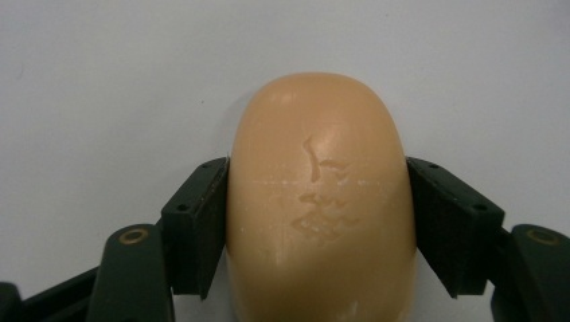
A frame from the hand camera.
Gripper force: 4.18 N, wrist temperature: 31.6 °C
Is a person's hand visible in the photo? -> No, no hand is visible.
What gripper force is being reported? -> The gripper force is 4.18 N.
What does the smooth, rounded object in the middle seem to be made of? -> It looks like soap.
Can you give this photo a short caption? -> Orange-tan bar between two black gripper jaws
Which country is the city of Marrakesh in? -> Morocco
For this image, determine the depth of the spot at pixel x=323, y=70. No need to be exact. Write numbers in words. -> twelve centimetres
